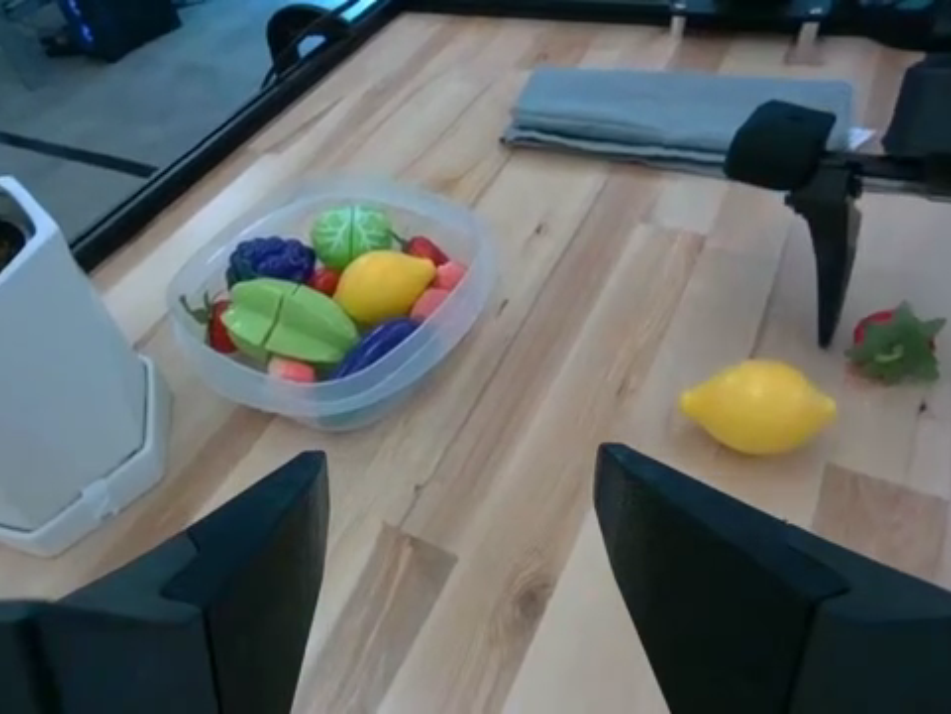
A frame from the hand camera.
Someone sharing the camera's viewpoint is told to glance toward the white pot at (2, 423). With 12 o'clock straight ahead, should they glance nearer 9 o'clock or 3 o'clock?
9 o'clock
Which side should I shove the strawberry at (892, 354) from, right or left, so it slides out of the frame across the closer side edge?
Left
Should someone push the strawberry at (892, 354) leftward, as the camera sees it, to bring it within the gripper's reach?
Yes
